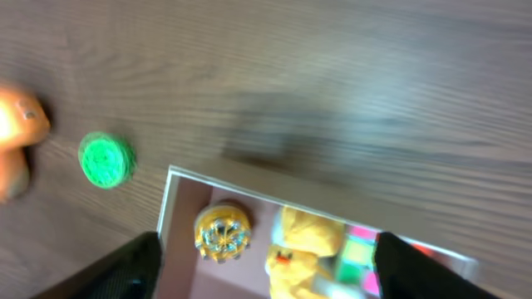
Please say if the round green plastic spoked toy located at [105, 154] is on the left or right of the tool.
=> Left, I think.
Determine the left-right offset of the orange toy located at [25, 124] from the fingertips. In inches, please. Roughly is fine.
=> From here, 10 inches left.
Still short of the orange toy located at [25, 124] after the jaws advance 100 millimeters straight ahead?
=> Yep.
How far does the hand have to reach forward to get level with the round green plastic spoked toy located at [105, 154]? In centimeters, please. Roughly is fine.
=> Looks like 18 centimeters.
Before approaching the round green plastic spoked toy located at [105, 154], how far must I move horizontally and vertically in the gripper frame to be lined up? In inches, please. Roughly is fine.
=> It's 6 inches left and 2 inches down.
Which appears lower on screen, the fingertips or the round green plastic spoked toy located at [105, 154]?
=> In the picture, the fingertips appear lower than the round green plastic spoked toy located at [105, 154].
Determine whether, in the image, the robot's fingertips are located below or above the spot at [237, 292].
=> The robot's fingertips appear above the spot at [237, 292] in the image.
